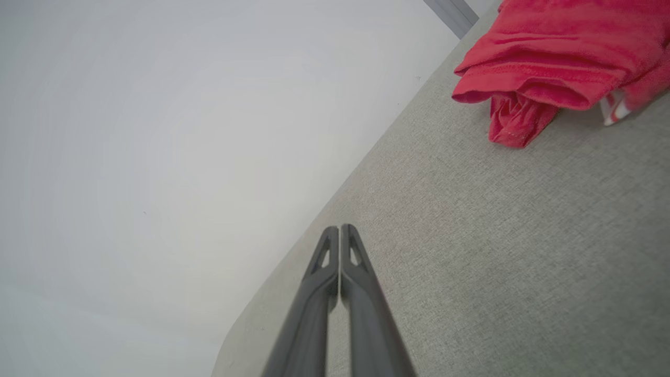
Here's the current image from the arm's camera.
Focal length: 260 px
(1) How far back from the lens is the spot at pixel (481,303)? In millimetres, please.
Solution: Somewhere near 160 millimeters.
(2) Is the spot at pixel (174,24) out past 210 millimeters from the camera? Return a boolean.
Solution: True
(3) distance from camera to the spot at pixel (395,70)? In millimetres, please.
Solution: Looks like 513 millimeters.
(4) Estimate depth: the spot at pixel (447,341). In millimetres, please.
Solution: About 167 millimeters from the camera.
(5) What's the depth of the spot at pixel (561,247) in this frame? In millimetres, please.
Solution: It's roughly 139 millimeters from the lens.
